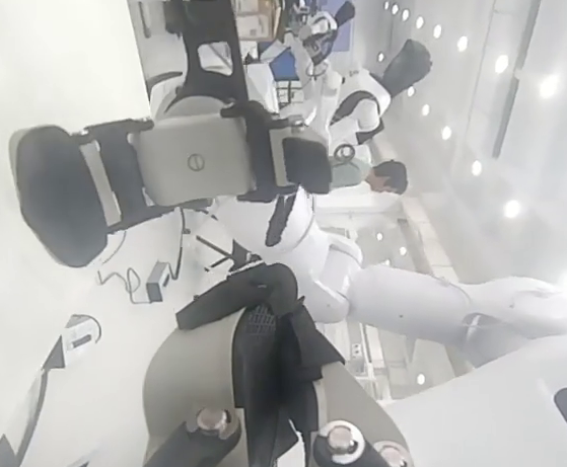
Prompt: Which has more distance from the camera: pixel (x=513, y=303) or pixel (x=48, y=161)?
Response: Pixel (x=513, y=303).

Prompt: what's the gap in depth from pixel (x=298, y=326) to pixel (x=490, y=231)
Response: 586.3 cm.

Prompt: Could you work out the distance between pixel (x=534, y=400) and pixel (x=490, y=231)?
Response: 612.8 cm.

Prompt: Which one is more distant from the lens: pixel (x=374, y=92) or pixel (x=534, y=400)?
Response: Pixel (x=374, y=92).

